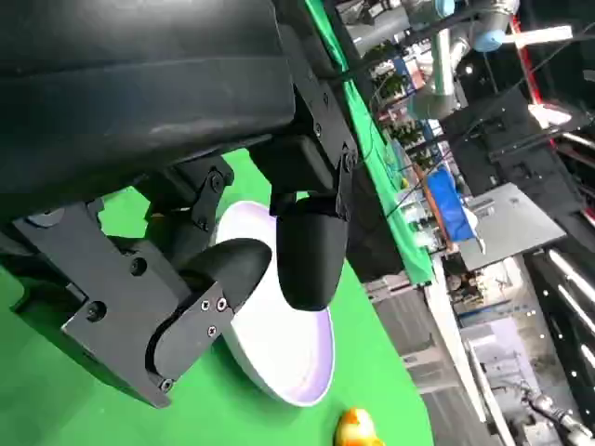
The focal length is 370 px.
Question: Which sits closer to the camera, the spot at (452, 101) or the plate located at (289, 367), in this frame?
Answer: the plate located at (289, 367)

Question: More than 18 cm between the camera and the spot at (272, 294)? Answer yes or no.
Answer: yes

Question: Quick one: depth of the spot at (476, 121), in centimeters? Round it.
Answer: 233 cm

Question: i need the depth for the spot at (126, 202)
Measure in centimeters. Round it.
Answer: 25 cm

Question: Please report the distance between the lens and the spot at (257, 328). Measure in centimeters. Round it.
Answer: 33 cm

